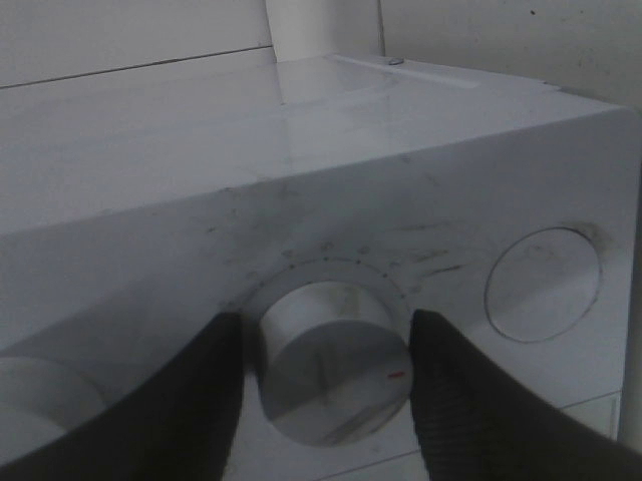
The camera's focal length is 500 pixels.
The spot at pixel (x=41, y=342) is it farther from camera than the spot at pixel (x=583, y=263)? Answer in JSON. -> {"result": false}
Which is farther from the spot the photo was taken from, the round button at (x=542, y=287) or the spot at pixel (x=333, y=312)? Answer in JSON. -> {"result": "round button at (x=542, y=287)"}
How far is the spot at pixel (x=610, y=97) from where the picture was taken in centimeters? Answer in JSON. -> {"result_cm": 16.2}
